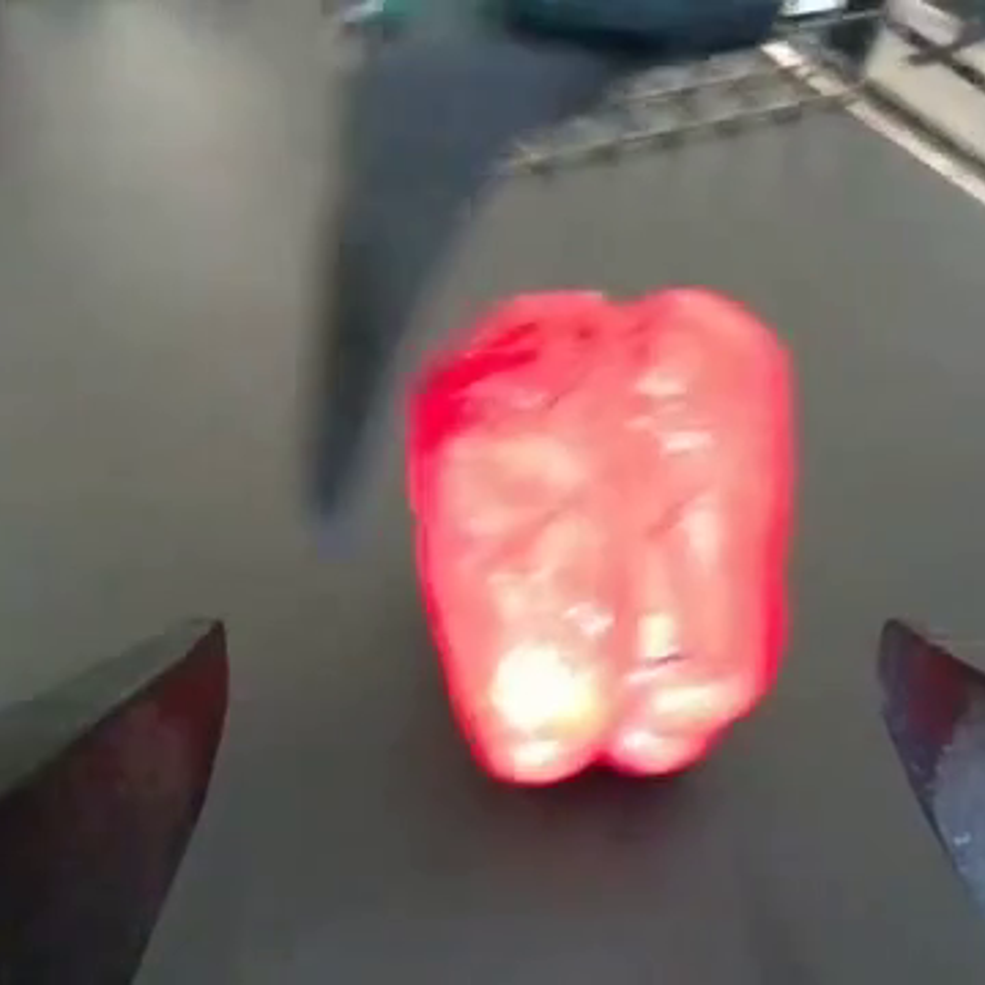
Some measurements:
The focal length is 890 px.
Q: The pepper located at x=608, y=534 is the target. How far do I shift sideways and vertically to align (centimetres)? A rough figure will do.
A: right: 1, then up: 1
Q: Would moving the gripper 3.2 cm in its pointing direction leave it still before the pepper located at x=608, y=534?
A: no
